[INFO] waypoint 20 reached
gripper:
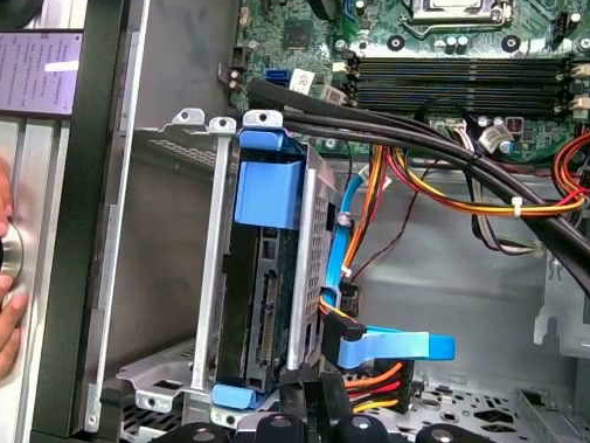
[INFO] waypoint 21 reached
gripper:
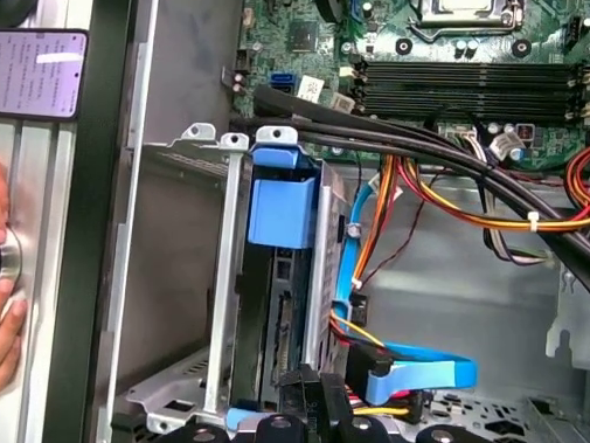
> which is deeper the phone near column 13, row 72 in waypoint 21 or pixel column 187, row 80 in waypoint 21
phone near column 13, row 72 in waypoint 21
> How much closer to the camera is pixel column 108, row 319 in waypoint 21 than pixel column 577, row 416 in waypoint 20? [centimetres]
9.0
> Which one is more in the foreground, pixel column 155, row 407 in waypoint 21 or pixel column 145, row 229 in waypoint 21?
pixel column 155, row 407 in waypoint 21
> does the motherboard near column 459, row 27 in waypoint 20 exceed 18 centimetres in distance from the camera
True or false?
true
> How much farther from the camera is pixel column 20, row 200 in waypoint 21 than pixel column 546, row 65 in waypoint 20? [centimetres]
11.0
